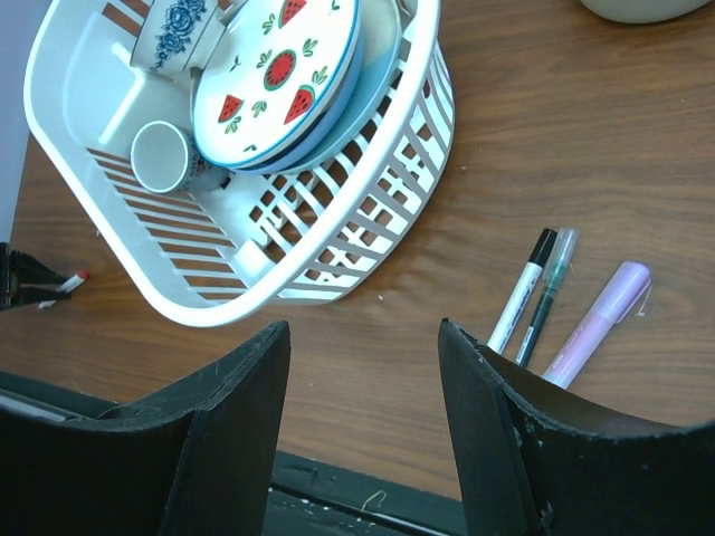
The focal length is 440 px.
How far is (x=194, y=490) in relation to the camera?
6.9cm

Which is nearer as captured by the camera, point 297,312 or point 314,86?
point 314,86

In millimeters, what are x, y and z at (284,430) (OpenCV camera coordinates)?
(-82, 156, 439)

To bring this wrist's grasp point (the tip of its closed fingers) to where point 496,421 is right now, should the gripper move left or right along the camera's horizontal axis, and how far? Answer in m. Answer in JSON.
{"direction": "right", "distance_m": 0.026}

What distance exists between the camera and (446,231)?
0.39 metres

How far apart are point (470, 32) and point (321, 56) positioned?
0.15 meters

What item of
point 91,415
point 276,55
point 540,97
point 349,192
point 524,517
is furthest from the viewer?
point 91,415

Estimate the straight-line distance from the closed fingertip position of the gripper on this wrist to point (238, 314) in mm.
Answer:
148

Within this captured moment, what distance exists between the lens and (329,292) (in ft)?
1.22

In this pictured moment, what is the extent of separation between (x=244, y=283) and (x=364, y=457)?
19.2 cm

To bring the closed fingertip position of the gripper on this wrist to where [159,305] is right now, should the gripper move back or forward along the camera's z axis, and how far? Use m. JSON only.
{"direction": "forward", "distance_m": 0.154}

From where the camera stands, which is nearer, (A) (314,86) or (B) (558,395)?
(B) (558,395)

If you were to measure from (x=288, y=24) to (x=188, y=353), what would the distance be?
0.36m

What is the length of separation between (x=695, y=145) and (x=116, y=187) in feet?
1.57

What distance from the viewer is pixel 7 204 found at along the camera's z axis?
0.70 meters

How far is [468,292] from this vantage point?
377 mm

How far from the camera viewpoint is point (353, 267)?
1.241 ft

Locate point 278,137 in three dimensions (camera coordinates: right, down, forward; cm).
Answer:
(-7.3, -11.3, 36.3)

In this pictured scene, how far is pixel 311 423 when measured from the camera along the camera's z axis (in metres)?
0.43

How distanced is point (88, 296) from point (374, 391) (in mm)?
440

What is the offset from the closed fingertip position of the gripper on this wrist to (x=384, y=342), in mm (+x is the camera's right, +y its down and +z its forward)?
(18, 44, 255)

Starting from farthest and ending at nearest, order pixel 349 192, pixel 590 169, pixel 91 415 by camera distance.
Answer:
pixel 91 415
pixel 590 169
pixel 349 192

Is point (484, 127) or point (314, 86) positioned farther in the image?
point (484, 127)

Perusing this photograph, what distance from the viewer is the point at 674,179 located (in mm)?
322

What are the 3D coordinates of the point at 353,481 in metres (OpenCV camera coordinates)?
(-0.012, 0.191, 0.403)

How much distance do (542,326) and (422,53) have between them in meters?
0.22

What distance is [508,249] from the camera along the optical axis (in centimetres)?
36.7
